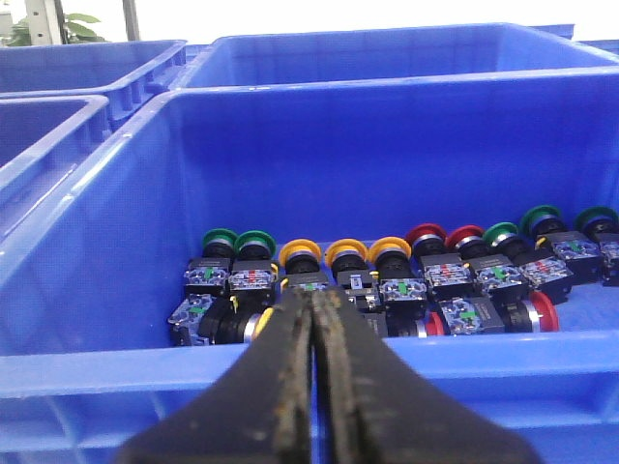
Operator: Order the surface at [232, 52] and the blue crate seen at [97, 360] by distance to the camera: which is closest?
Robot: Pretty sure it's the blue crate seen at [97, 360].
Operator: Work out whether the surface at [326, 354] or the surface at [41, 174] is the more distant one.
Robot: It would be the surface at [41, 174].
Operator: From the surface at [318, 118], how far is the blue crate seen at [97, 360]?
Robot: Around 0.300 m.
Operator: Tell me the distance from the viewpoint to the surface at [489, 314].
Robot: Estimated at 0.344 m.
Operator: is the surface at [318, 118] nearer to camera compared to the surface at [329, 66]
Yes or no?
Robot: Yes.
